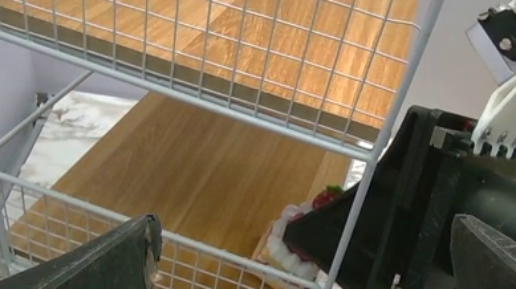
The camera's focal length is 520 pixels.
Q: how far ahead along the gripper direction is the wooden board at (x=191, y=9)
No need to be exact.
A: 14 centimeters.
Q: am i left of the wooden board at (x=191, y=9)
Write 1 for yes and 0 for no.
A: 0
